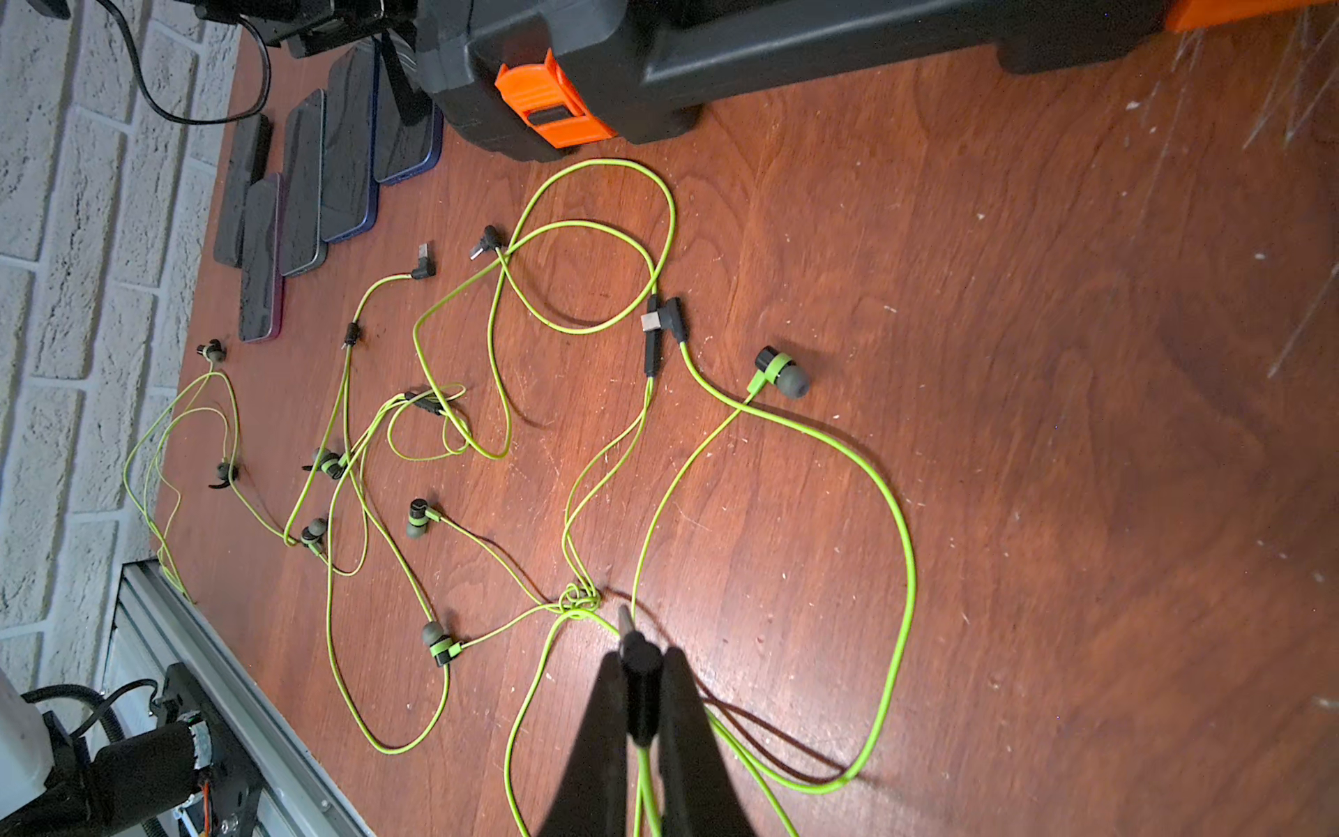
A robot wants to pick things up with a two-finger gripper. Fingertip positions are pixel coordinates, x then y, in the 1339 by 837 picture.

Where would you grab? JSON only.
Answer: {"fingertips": [[415, 488], [434, 547]]}

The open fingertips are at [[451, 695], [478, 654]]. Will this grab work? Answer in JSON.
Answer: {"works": false, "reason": "misses"}

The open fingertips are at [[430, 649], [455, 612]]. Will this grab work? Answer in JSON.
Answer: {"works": true}

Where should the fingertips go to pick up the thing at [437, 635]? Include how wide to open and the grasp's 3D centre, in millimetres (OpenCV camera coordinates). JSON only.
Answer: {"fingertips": [[441, 603], [453, 679]], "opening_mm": 40, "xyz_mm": [-116, 125, 274]}

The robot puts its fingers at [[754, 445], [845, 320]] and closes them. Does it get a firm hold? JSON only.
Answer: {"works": true}

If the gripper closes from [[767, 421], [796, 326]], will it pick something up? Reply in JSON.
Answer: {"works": true}

